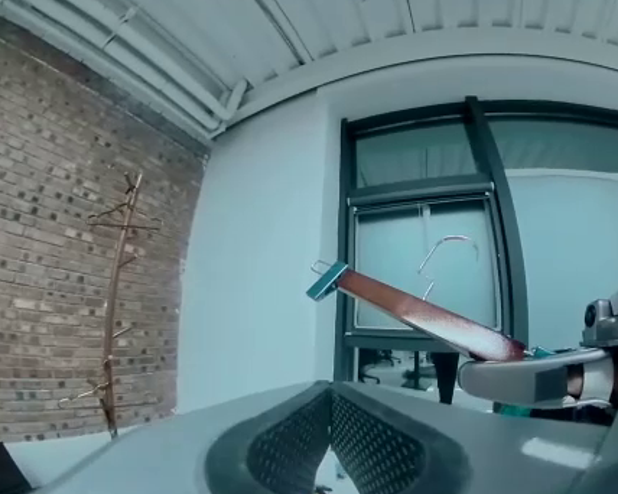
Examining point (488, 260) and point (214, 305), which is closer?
point (488, 260)

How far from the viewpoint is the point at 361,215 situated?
1.331 m

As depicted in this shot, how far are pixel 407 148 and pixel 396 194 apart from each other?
0.521m

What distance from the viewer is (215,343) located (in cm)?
115.6

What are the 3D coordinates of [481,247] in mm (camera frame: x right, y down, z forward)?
(900, -22, 952)

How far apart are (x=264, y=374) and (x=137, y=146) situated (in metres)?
1.628

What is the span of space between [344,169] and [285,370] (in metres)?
1.227

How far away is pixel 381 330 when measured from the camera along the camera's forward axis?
3.416 feet

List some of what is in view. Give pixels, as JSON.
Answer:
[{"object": "coat rack", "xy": [113, 305]}]

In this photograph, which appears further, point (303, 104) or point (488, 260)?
point (303, 104)

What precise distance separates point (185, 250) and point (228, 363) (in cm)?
89.8

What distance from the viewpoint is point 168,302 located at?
1337mm

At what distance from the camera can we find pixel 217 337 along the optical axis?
116.3 centimetres

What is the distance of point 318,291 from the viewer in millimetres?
248

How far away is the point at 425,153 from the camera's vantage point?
4.381 feet

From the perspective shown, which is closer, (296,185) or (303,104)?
(296,185)

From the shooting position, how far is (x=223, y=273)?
4.181 feet

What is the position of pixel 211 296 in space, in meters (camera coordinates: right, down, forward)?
(-0.609, 0.297, 1.272)
